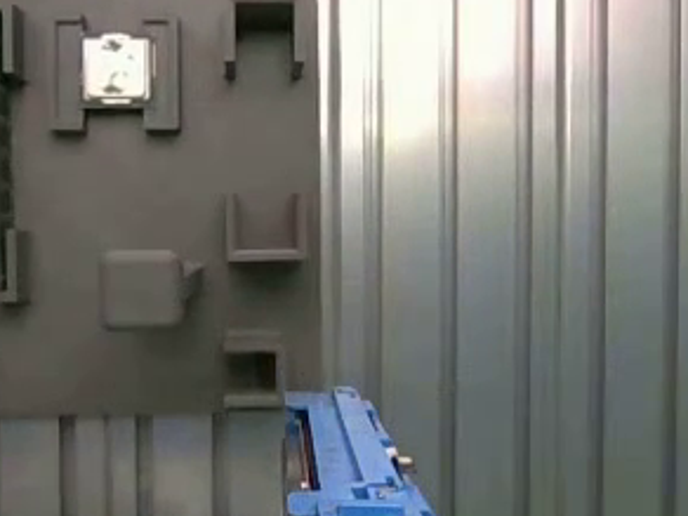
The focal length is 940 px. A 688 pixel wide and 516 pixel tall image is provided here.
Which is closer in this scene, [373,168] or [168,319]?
[168,319]

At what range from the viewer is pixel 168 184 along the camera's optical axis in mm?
466

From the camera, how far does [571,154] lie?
19.43 inches

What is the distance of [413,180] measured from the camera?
0.486 meters

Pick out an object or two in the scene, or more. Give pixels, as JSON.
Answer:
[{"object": "disk", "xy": [345, 493]}]

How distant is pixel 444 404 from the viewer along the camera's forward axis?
0.489 m

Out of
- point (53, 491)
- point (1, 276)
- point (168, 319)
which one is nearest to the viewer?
point (168, 319)

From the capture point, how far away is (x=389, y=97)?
48.5 centimetres

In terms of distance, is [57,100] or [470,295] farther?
[470,295]

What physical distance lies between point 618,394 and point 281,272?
0.622 feet

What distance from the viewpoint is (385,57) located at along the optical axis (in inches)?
19.09

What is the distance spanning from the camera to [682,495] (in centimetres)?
50.0

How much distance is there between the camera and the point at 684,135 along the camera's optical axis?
1.637 ft

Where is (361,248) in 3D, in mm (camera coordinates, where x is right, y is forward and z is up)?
(9, 484, 5)

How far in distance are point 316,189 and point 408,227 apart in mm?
52

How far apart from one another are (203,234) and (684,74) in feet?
0.870

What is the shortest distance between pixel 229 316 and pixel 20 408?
11.6 cm

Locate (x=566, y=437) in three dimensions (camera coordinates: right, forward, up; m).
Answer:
(0.117, 0.494, -0.095)
